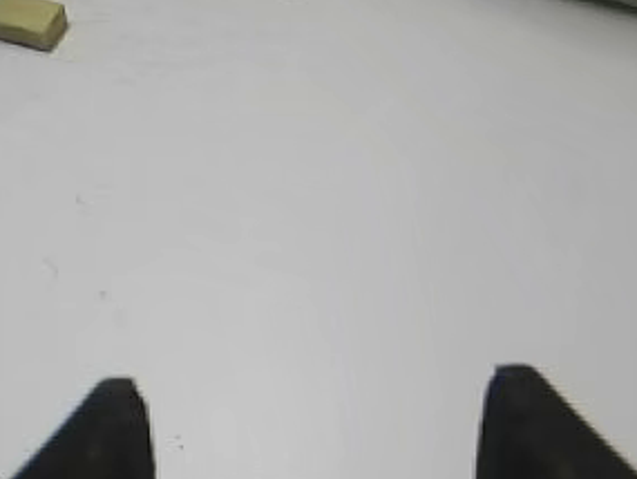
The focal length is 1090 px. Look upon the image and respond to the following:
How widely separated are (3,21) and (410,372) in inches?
9.77

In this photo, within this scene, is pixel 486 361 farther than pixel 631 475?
Yes

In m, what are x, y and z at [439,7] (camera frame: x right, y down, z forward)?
(0.057, -0.109, 0.514)

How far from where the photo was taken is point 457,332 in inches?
15.89

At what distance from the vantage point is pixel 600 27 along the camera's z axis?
19.91 inches

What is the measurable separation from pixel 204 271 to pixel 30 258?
0.068 metres

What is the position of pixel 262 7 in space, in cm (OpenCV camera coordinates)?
(-2.6, -10.9, 51.5)

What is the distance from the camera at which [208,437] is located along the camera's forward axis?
379 mm

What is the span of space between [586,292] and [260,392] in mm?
129

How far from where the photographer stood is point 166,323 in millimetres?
408

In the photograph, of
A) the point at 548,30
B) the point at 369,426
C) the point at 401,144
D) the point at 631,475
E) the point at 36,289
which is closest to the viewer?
the point at 631,475

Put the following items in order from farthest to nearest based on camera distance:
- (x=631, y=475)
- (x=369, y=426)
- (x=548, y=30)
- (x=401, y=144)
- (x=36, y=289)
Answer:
1. (x=548, y=30)
2. (x=401, y=144)
3. (x=36, y=289)
4. (x=369, y=426)
5. (x=631, y=475)

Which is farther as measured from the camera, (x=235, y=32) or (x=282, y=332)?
(x=235, y=32)

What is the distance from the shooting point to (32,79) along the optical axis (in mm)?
486

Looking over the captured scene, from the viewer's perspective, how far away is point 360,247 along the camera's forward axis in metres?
0.428

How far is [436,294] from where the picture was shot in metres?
0.414

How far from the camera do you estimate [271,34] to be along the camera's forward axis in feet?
1.651

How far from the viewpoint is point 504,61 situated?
0.492 m

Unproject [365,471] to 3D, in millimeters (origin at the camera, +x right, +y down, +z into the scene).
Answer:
(16, 78, 371)

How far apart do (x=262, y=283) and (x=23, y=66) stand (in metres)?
0.163

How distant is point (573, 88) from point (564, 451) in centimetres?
40.2

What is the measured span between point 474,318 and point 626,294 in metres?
0.059

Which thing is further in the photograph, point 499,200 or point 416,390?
point 499,200
